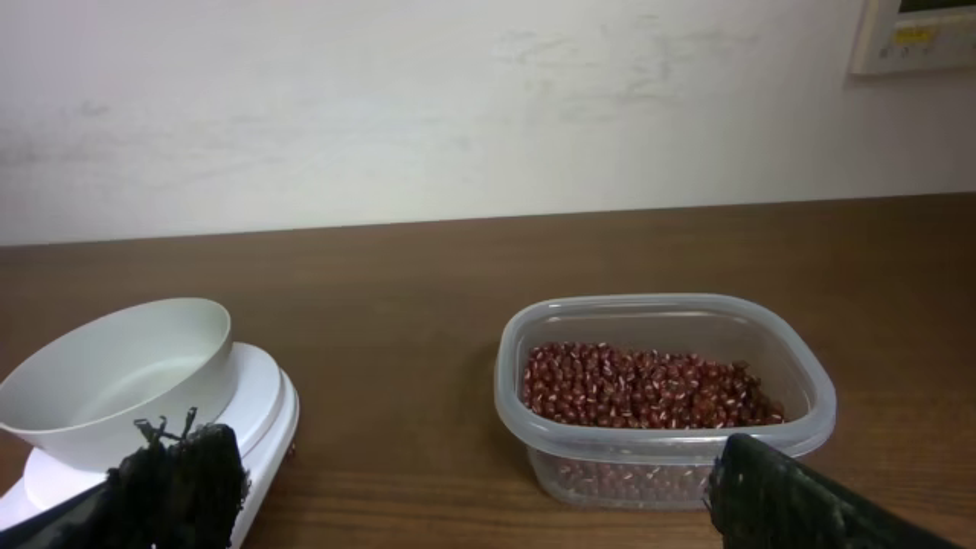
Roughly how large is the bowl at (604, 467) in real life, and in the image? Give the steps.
Physical size ≈ 15.6 cm
Edges: (496, 401), (834, 401)
Size in pixels = 834 − 496 = 338 px
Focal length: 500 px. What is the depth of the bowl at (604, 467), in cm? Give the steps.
Distance from the camera = focal length × physical size / size in pixels = 500 × 15.6 / 338 = 23.1 cm
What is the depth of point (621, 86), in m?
0.549
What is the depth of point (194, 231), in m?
0.680
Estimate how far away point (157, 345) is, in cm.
34.3
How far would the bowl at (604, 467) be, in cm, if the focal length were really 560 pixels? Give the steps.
Distance from the camera = focal length × physical size / size in pixels = 560 × 15.6 / 338 = 25.8 cm
